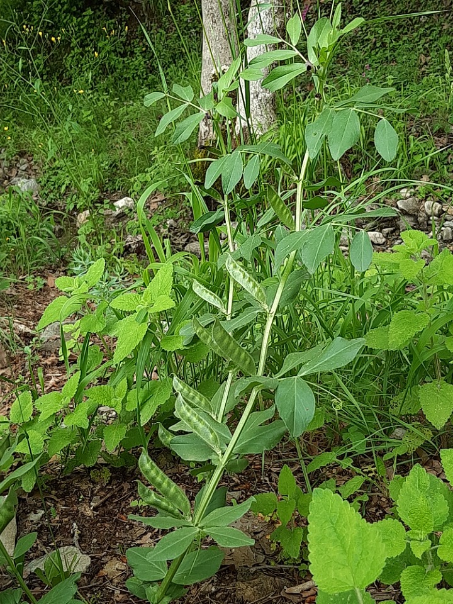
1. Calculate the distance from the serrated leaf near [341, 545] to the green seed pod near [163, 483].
17.8 cm
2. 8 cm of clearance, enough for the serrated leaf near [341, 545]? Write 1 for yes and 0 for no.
1
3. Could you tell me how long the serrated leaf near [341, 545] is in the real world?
8.0 cm
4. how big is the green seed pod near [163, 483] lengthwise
6.7 cm
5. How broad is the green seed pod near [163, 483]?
1.4 cm
